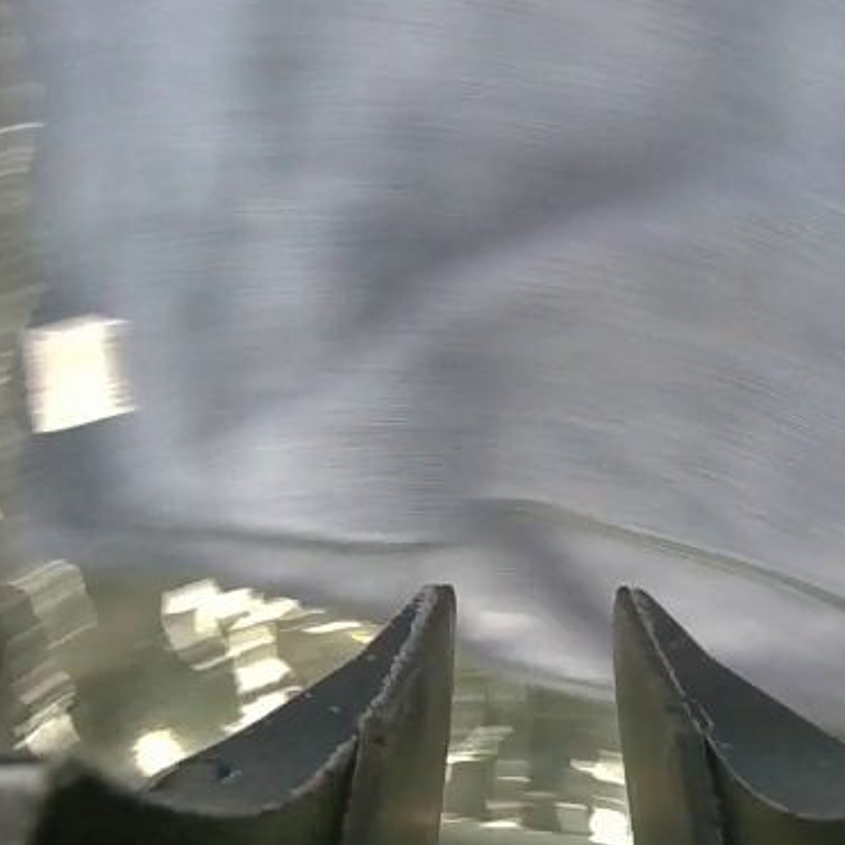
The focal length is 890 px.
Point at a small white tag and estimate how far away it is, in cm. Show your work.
Position in the image: (71, 360)
Opposite edges: (71, 320), (83, 426)
Size in pixels = sqrt((83 - 71)**2 + (426 - 320)**2) = 107 px
True size ~ 3.1 cm
Depth = focal length * true size / size in pixels = 890 * 3.1 / 107 = 25.8 cm
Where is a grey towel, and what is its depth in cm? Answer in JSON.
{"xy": [541, 275], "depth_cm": 23.0}
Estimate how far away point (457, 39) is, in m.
0.214
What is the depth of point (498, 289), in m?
0.233
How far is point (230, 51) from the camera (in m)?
0.223
